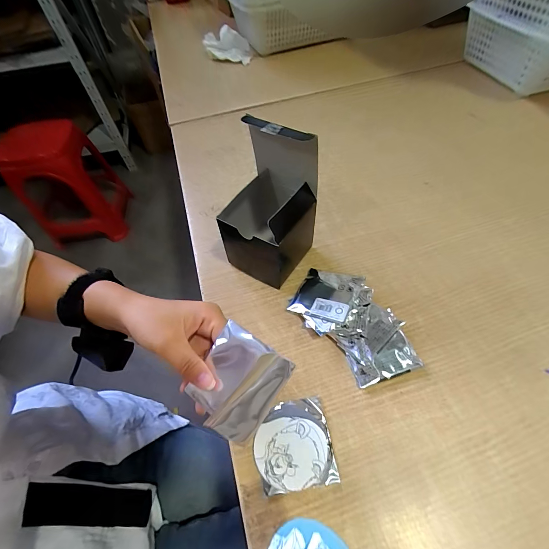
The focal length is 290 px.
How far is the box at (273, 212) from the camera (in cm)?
31.9
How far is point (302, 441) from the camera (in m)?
0.252
